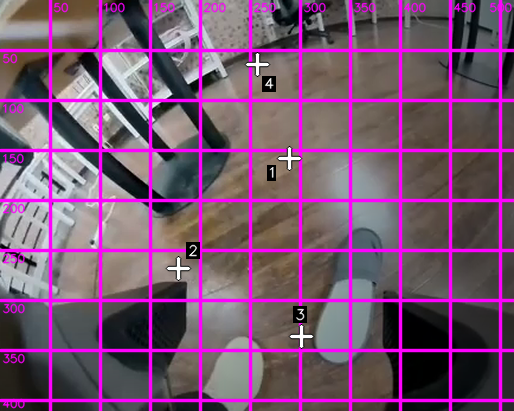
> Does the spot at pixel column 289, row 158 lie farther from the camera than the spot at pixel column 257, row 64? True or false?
False
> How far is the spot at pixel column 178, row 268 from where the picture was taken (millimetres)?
Approx. 645 mm
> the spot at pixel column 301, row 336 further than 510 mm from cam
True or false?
False
